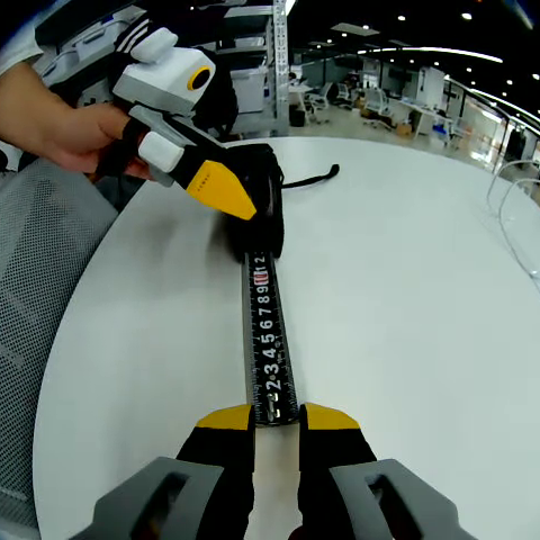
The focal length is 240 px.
Ignore everything else; how wide is the black tape measure at (x=271, y=390)? Reply in plain English.
Close to 0.023m.

